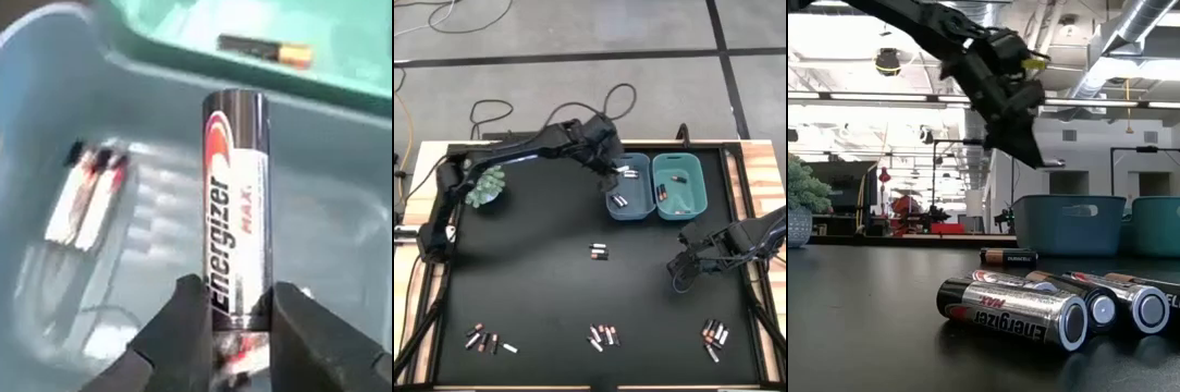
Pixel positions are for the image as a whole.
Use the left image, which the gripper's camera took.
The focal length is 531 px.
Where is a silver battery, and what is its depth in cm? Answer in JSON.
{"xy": [239, 244], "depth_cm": 11.0}
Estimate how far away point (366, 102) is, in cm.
22.6
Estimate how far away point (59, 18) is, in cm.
19.7
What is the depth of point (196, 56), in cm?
22.4
